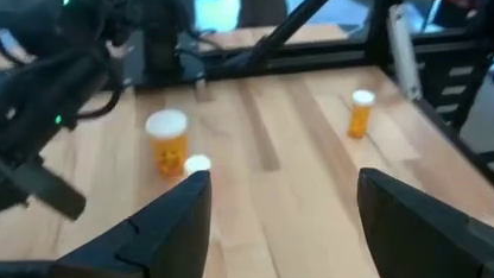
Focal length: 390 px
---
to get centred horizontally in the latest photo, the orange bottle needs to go right.
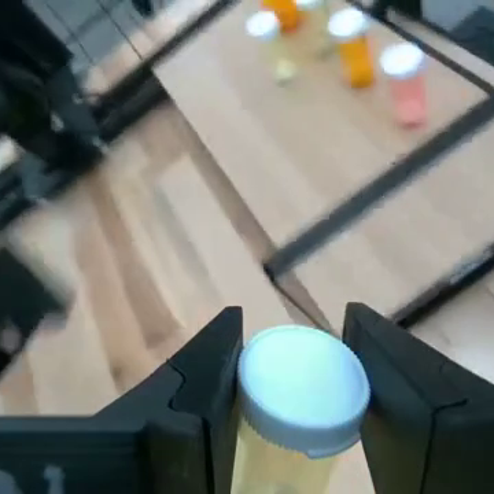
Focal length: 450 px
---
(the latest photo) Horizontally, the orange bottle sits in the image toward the right.
